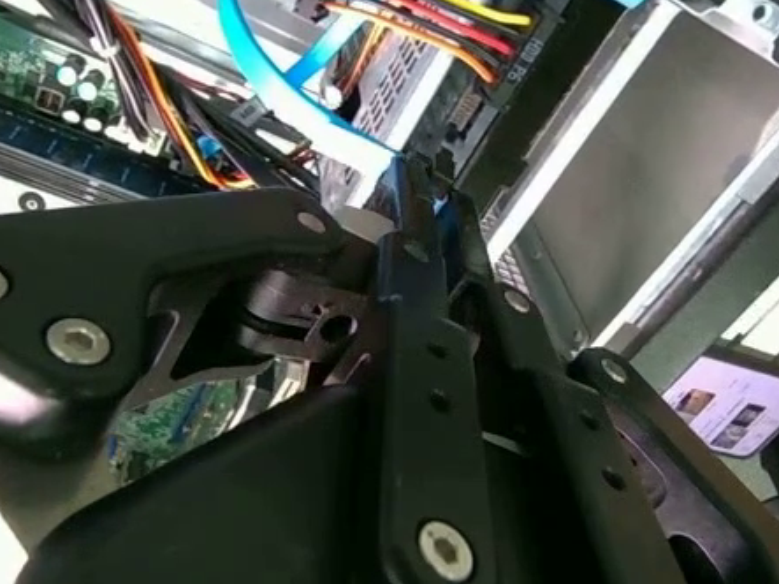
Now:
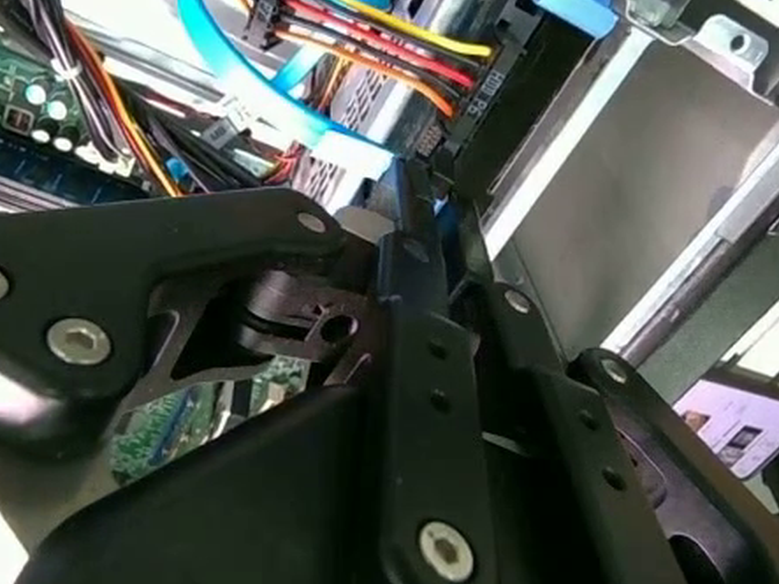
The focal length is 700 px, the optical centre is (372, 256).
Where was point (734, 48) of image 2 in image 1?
[755, 18]
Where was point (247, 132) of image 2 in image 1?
[272, 113]
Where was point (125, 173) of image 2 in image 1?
[154, 152]
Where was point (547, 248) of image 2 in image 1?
[565, 223]
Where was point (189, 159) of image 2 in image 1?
[220, 136]
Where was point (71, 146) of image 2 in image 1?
[100, 127]
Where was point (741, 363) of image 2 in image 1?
[744, 342]
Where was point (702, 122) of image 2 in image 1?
[718, 96]
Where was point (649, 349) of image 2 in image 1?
[672, 309]
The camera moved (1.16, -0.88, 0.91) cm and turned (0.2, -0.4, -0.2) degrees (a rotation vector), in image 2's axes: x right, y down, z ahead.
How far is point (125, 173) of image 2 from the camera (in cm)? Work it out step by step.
Match in image 1: (154, 152)
Lens distortion: small
Corrected for the turn = (154, 152) rotated by (-0.2, 0.4, 0.2) degrees = (160, 154)
Disparity in x = 160 - 125 = 35 px
Pixels from centre = 160 - 372 = -212 px
Depth = (focal length × move right - pixels from centre × move ahead) / disparity = (700 × 1.16 - (-212) × 0.91) / 35 = (812 - (-192.92)) / 35 = 1004.92 / 35 = 28.7 cm
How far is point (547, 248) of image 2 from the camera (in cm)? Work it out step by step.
Match in image 1: (565, 223)
Lens distortion: small
Corrected for the turn = (565, 223) rotated by (-0.2, 0.4, 0.2) degrees = (570, 226)
Disparity in x = 570 - 547 = 23 px
Pixels from centre = 570 - 372 = 198 px
Depth = (focal length × move right - pixels from centre × move ahead) / disparity = (700 × 1.16 - 198 × 0.91) / 23 = (812 - 180.18) / 23 = 631.82 / 23 = 27.5 cm
